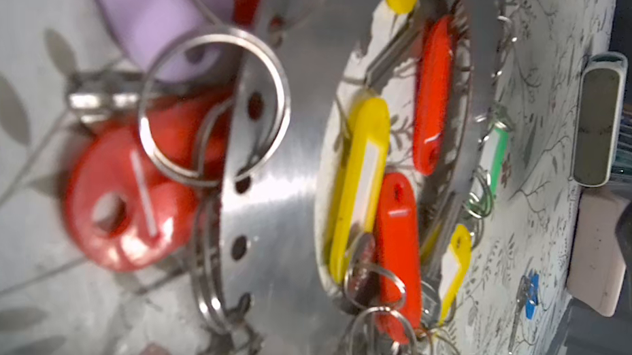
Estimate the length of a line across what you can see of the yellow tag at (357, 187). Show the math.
True span ≈ 4.7 cm
Opposite edges: (338, 284), (376, 97)
Apparent span = √((376 - 338)² + (284 - 97)²) = 191 px
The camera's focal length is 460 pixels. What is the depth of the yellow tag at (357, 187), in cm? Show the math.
Depth = focal length × true span / apparent span = 460 × 4.7 / 191 = 11.3 cm
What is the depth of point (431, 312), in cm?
16.9
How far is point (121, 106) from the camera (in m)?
0.069
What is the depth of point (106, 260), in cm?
6.9
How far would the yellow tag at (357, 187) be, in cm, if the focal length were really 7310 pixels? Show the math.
Depth = focal length × true span / apparent span = 7310 × 4.7 / 191 = 179.9 cm
